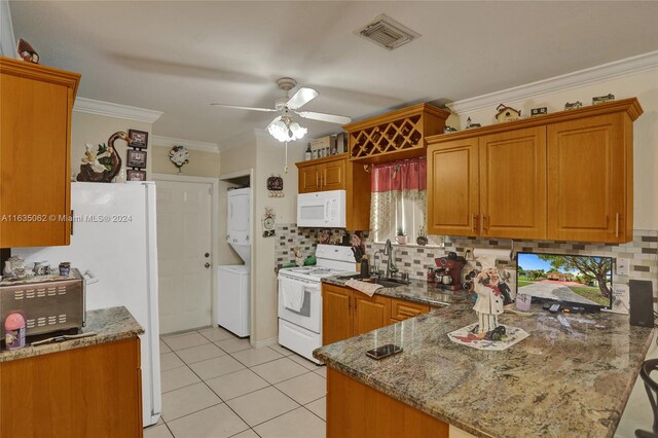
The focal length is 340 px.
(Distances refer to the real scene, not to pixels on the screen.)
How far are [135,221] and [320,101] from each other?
1.81 m

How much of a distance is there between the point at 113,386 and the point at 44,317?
524 mm

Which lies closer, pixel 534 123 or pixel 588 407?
pixel 588 407

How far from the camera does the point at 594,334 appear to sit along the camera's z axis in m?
1.87

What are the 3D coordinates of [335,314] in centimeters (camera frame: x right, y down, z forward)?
(7, 96, 346)

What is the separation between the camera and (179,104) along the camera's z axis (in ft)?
10.3

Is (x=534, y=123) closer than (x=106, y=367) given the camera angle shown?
No

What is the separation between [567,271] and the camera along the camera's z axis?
2500mm

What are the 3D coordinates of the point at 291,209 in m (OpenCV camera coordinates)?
(-0.49, -0.13, 4.45)

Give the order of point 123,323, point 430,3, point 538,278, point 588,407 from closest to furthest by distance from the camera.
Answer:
1. point 588,407
2. point 430,3
3. point 123,323
4. point 538,278

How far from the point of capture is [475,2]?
1.67 m

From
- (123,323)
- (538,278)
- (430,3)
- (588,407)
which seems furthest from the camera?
(538,278)

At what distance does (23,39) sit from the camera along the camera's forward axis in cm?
184

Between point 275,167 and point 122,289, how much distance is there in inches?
90.3

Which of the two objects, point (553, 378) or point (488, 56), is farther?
point (488, 56)

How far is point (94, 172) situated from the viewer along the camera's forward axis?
249 centimetres

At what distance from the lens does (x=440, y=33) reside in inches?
76.6

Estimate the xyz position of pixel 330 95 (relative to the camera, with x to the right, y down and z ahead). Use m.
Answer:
(0.01, -1.05, 2.91)

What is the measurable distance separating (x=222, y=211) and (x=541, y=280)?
3973 millimetres

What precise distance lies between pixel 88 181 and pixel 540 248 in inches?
134

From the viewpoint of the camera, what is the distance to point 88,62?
2.30m

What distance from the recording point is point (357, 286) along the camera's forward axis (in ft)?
10.5

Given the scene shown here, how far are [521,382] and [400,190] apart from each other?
8.31ft
